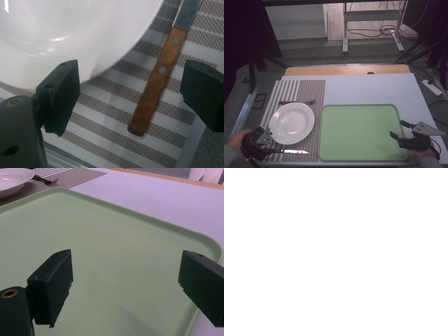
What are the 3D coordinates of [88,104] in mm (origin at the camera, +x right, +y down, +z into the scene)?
(-23, 20, 152)

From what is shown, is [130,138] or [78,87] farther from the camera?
[130,138]

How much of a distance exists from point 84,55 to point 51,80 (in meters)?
0.049

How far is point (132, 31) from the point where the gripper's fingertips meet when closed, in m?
0.033

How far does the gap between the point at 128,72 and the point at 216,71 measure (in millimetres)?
72

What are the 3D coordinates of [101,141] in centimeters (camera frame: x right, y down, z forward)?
(-1.1, 5.7, 15.1)

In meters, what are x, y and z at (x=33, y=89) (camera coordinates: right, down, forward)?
(-0.064, 0.005, 0.128)

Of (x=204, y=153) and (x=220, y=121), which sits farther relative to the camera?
(x=204, y=153)

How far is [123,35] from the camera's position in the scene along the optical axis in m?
0.112

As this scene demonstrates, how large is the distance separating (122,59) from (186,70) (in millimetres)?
61

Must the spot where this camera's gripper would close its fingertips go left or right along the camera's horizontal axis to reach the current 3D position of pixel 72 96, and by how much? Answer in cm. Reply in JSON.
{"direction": "left", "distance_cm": 3.6}

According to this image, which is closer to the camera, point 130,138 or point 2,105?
point 2,105

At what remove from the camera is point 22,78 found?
13.1 cm

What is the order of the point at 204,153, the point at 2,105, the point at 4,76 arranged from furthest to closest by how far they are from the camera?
the point at 204,153 → the point at 4,76 → the point at 2,105

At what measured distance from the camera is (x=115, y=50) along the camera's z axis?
0.369ft

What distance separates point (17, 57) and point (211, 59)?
0.165 m

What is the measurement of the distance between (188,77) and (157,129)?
0.061 m

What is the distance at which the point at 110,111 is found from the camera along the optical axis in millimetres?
146

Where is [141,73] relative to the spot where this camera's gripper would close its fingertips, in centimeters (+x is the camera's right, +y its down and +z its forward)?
(1.6, -0.5, 2.9)

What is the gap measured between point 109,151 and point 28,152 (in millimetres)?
113

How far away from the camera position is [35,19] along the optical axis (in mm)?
148

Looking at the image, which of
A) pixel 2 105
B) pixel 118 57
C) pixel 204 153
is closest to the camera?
pixel 2 105

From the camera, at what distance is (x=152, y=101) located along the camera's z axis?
0.411 feet

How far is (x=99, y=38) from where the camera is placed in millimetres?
126

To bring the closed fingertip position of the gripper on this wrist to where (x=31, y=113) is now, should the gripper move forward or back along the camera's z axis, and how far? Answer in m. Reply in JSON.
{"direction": "back", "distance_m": 0.041}

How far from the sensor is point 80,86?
0.154m

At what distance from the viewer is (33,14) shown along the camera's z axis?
0.149 metres
